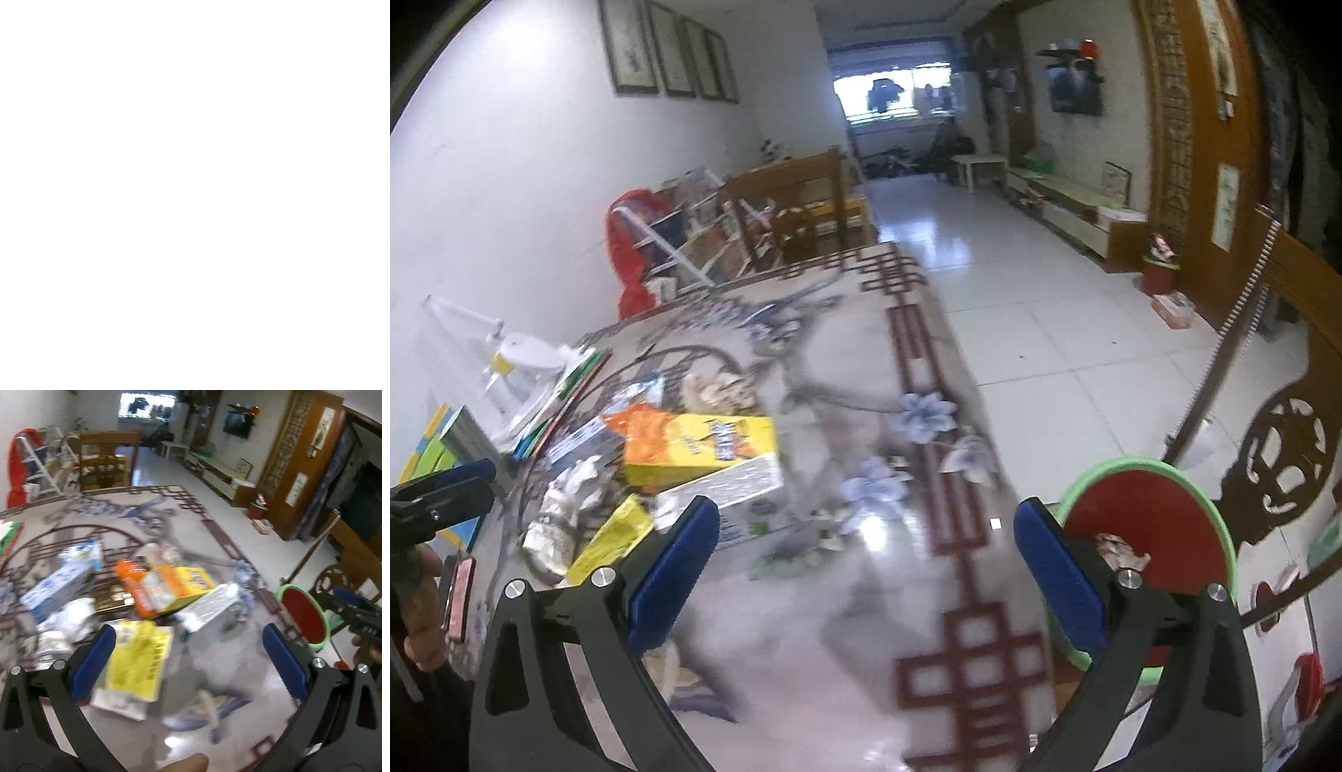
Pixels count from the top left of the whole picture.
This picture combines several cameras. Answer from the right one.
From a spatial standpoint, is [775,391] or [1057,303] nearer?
[775,391]

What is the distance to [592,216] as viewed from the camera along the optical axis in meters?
0.835

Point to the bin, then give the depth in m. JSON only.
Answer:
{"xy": [1146, 535], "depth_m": 0.358}

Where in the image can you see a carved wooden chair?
[1282,451]

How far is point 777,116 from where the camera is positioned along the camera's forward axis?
104.38 inches

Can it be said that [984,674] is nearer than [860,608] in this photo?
Yes

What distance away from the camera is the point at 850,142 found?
3037mm

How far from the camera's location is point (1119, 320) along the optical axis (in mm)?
1568

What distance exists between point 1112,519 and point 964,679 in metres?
0.333

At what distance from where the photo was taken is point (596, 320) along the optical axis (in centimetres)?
89.6

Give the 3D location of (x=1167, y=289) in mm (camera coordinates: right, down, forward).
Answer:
(1786, -660, 1556)

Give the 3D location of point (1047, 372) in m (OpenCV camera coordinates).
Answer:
(0.765, -0.121, 1.406)

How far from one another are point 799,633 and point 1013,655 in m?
0.145

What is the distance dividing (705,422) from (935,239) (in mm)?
2796

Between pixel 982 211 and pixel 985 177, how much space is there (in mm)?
1169

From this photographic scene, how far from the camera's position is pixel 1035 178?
2.612 metres

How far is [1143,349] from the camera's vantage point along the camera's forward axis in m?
1.381

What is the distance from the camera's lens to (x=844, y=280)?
0.607 metres

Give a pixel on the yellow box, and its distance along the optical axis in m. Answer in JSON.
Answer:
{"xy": [711, 446], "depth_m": 0.283}

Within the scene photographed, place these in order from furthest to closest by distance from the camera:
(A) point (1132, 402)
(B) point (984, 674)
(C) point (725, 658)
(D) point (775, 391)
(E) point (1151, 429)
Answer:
(A) point (1132, 402), (E) point (1151, 429), (D) point (775, 391), (C) point (725, 658), (B) point (984, 674)
